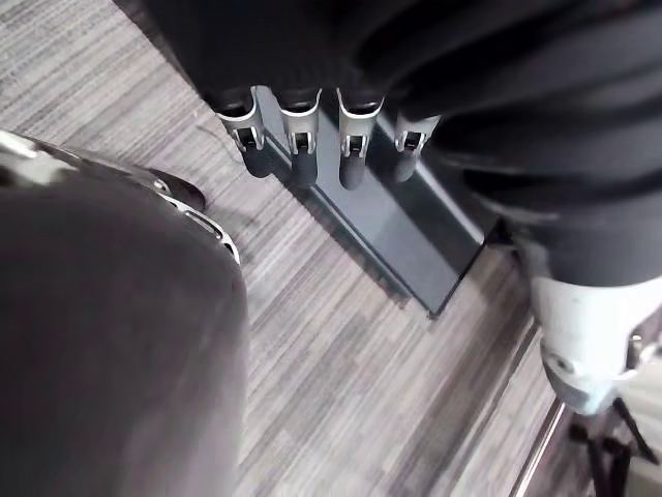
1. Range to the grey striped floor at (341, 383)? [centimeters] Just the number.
70.8
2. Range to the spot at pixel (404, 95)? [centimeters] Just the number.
7.1
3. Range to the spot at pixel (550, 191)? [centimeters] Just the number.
6.9
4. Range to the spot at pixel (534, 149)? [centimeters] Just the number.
6.2
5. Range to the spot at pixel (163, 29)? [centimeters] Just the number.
7.1
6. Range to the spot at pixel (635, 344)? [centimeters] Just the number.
10.3
